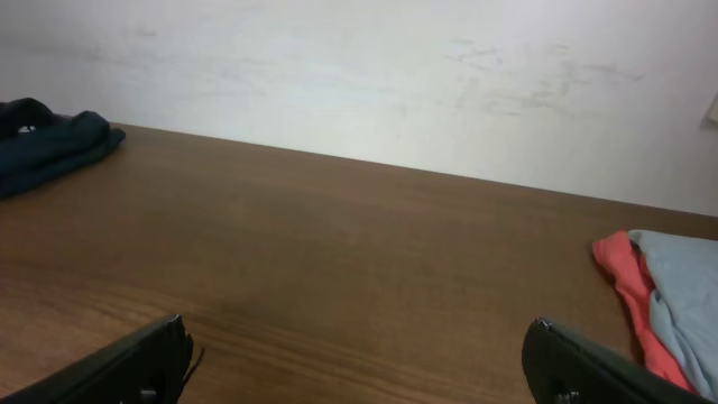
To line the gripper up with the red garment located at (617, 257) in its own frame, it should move 11 in right and 6 in down.
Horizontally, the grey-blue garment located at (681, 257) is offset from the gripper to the right.
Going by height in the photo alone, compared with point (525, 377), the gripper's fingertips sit higher.
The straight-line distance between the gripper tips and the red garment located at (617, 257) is 16 in.
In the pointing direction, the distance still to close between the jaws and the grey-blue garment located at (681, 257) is 10 in.
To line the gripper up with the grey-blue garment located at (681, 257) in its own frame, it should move 13 in right and 6 in down.
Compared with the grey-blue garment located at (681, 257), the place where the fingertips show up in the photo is lower.
